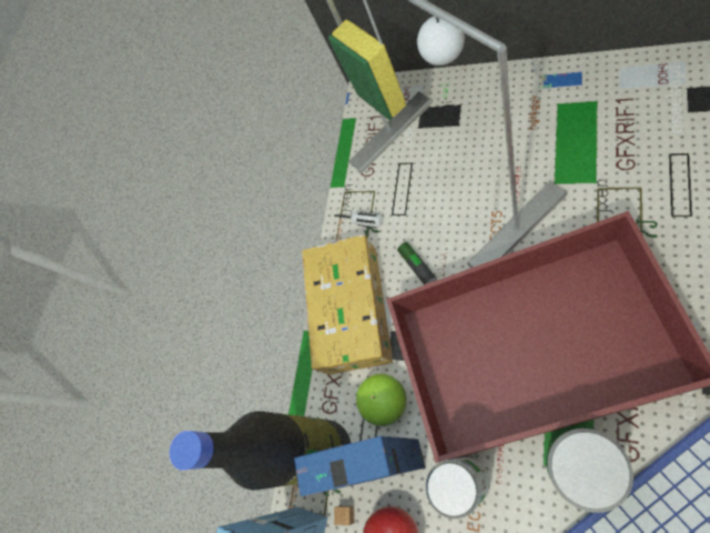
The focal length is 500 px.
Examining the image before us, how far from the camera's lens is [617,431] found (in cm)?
56.6

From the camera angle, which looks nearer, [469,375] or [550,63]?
[469,375]

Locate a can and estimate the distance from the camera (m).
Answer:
(457, 486), 0.479 m

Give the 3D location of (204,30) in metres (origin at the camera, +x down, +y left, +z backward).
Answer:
(-0.970, 0.619, -2.042)

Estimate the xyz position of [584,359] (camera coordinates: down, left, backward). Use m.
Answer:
(0.112, -0.276, -0.599)

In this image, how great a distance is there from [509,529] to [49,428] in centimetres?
161.2

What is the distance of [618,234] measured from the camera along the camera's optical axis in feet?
2.02

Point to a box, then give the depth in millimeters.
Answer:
(345, 307), 660 millimeters

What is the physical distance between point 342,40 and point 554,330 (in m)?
0.43

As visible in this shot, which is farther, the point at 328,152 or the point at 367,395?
the point at 328,152

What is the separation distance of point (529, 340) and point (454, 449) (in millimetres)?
165

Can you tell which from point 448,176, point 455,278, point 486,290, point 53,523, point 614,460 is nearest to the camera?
point 614,460

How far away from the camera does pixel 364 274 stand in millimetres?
667

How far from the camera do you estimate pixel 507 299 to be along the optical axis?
0.65m

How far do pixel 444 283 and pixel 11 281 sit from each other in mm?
1951

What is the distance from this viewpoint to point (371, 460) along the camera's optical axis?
18.62 inches

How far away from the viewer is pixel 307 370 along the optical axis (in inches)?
28.09

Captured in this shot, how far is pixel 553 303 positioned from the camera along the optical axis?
24.84 inches

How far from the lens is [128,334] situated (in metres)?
1.66
